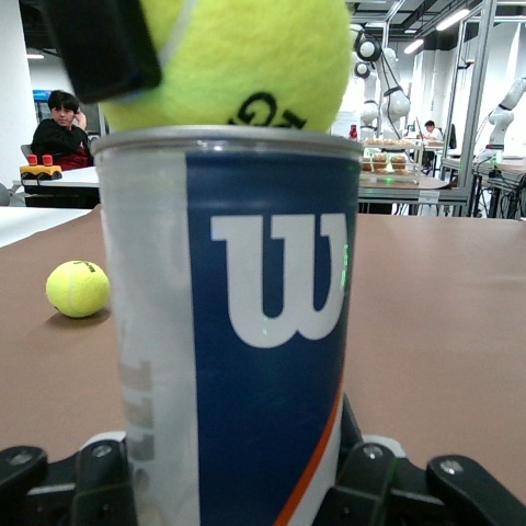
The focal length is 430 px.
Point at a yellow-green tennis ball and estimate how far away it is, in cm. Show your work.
Position in the image: (77, 287)
Opposite edges: (77, 261), (77, 317)
Apparent size = 317 − 261 = 56 px
Physical size ≈ 6.4 cm
Depth = focal length × physical size / apparent size = 430 × 6.4 / 56 = 49.1 cm
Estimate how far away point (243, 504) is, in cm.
8.5
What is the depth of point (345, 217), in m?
0.084
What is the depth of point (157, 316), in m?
0.078
